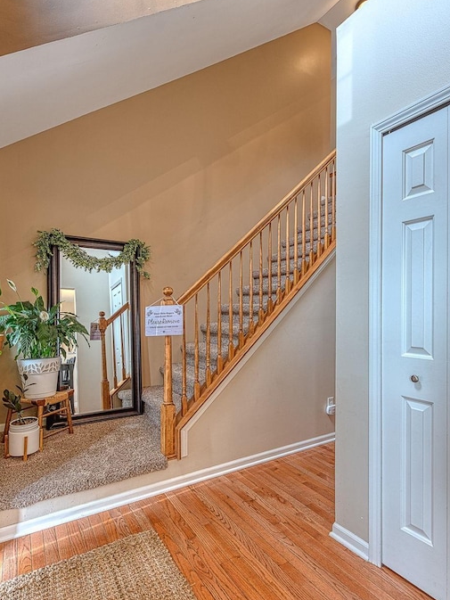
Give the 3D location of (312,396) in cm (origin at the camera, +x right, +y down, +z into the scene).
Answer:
(78, 86, 307)

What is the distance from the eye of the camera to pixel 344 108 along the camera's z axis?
193 centimetres

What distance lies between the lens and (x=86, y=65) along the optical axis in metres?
2.48

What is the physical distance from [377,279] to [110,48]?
2.20 meters

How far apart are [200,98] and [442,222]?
335 centimetres

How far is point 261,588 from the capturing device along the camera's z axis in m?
1.49

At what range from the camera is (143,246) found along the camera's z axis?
3.50 metres

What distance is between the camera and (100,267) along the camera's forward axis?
10.7 ft

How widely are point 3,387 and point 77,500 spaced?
133cm

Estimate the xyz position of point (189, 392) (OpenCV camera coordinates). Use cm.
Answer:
(-29, 76, 285)

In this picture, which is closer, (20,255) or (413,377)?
(413,377)

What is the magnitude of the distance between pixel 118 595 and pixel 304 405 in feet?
6.47

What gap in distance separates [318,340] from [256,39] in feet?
11.1

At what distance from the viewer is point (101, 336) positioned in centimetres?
320

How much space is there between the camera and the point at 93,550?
1788 mm

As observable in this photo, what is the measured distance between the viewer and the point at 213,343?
3.44 metres

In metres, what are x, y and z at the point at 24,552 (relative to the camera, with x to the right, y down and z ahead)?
(-1.05, 1.33, 1.80)

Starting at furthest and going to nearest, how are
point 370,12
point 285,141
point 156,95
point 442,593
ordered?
point 285,141 > point 156,95 > point 370,12 > point 442,593

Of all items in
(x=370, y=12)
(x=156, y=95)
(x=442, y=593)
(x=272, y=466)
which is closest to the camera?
(x=442, y=593)

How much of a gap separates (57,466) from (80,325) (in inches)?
40.4

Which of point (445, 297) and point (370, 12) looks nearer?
point (445, 297)

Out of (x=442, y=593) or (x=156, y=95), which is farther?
(x=156, y=95)

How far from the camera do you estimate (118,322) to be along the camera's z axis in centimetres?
331
